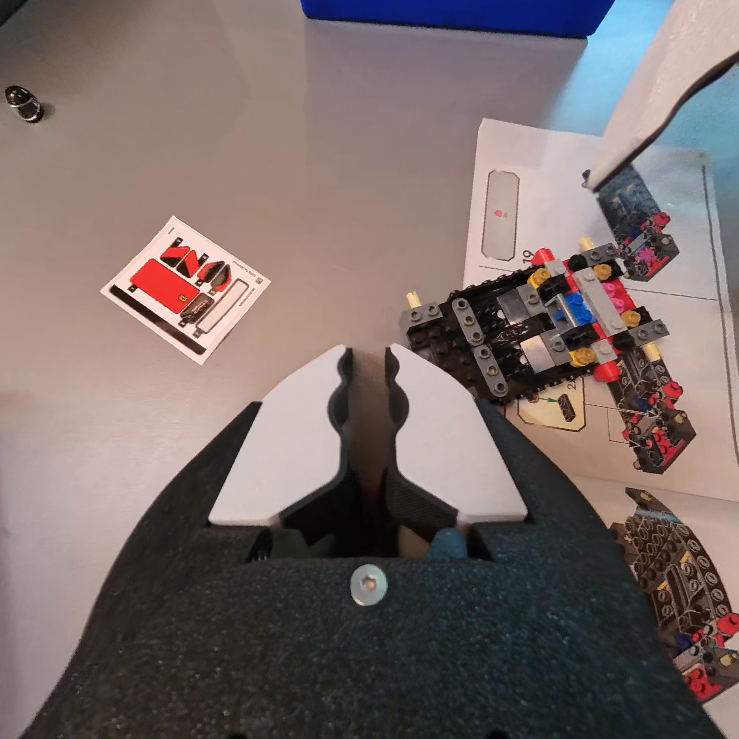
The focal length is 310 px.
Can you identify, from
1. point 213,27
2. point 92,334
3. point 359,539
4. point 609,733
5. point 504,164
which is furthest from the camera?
point 213,27

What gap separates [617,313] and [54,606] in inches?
10.28

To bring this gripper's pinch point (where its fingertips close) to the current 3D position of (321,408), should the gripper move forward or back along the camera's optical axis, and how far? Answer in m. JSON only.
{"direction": "back", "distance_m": 0.052}

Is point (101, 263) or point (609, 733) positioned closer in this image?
point (609, 733)

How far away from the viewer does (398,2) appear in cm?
19.1

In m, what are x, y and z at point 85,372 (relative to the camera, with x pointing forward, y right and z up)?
(0.145, -0.133, -0.001)

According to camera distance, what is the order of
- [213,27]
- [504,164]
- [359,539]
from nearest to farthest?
[359,539], [504,164], [213,27]

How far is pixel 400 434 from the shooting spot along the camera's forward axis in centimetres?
8.3

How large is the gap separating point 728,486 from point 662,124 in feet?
0.473

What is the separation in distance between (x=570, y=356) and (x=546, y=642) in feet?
0.398

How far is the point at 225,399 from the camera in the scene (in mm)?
143

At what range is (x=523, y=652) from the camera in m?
0.043

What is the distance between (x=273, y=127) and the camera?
181 millimetres

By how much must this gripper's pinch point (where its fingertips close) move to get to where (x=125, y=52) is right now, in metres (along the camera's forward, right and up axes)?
(0.050, -0.152, 0.190)

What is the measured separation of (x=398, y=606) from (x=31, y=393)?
188 mm

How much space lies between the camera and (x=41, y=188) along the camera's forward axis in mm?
169

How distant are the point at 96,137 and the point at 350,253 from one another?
6.46 inches

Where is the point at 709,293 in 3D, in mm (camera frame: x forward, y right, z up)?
(154, 169, 38)

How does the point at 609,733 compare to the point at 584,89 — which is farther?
the point at 584,89

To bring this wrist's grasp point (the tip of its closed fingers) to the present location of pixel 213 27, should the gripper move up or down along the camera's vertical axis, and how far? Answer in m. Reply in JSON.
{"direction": "up", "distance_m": 0.213}

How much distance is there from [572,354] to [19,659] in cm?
25.2

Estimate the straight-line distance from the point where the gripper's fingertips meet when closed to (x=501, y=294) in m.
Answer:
0.070

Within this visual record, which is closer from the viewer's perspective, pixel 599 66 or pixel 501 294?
pixel 501 294

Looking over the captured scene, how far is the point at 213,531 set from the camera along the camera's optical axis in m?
0.062

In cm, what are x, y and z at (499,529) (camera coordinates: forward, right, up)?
(6.1, 2.6, -3.2)

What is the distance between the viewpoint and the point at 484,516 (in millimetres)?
63

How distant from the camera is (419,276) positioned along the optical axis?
0.159 meters
